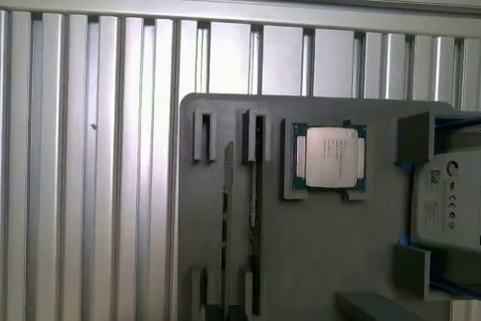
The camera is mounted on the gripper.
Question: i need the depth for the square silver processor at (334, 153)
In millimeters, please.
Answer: That's 274 millimeters.

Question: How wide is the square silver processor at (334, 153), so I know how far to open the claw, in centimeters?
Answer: Probably around 4.2 centimeters.

